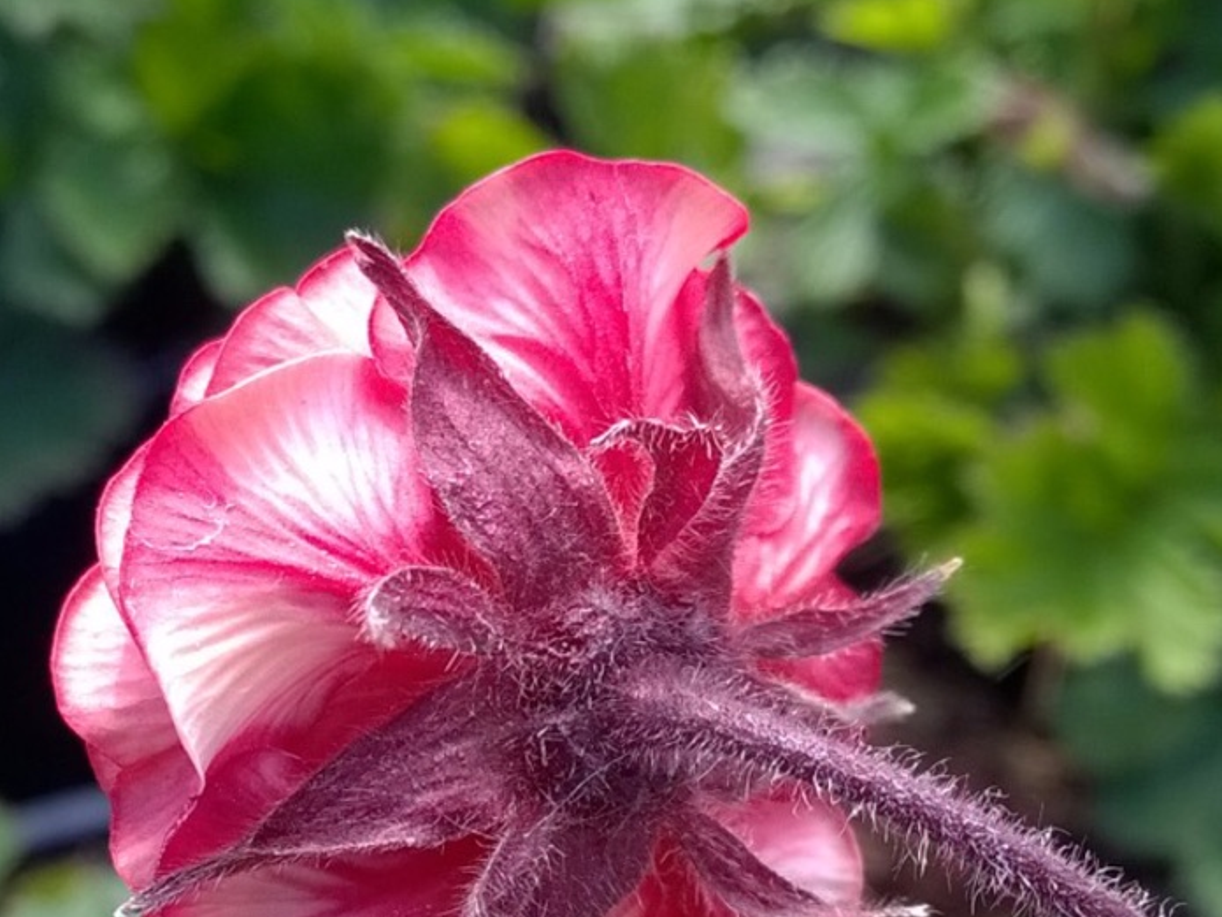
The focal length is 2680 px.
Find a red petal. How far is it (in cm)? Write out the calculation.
Pixel: (580, 281)
Opposite edges: (411, 260), (678, 292)
Apparent size = √((678 − 411)² + (292 − 260)²) = 269 px
True size ≈ 1.3 cm
Depth = focal length × true size ÷ apparent size = 2680 × 1.3 ÷ 269 = 13.0 cm
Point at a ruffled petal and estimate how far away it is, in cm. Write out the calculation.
Pixel: (269, 545)
Opposite edges: (188, 752), (346, 359)
Apparent size = √((346 − 188)² + (752 − 359)²) = 424 px
True size ≈ 1.9 cm
Depth = focal length × true size ÷ apparent size = 2680 × 1.9 ÷ 424 = 12.0 cm
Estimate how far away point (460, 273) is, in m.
0.128
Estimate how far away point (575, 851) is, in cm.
12.8
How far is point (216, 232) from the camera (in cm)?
24.9
